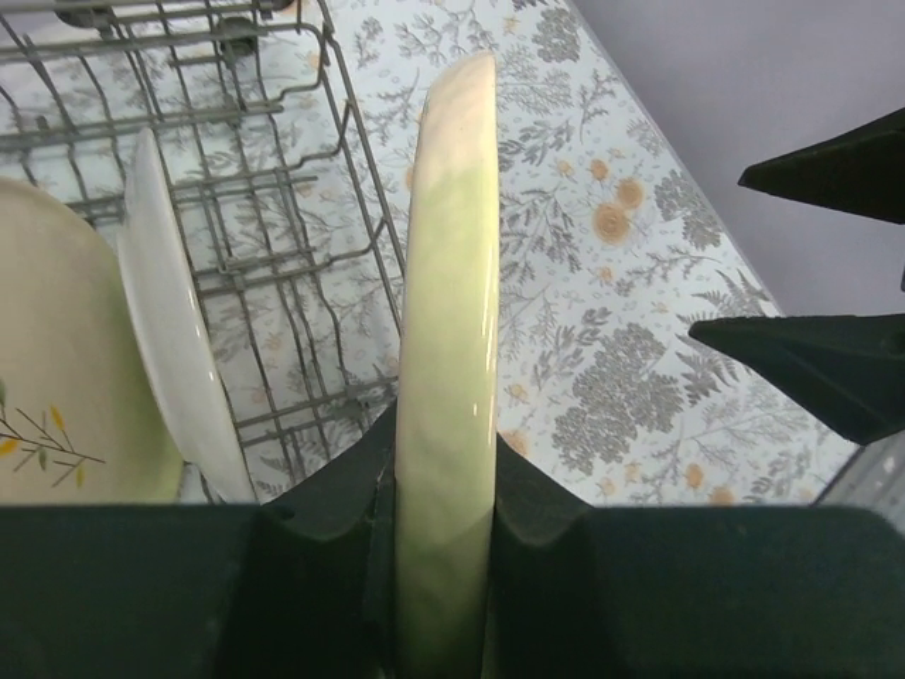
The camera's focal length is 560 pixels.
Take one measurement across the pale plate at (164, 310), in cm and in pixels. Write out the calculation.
Real size ≈ 14.9 cm
Edge pixels: (128, 176), (216, 491)
Size in the image = √((216 − 128)² + (491 − 176)²) = 327 px
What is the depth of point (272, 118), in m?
0.446
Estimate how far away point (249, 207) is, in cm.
43.5
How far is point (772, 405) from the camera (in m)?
0.553
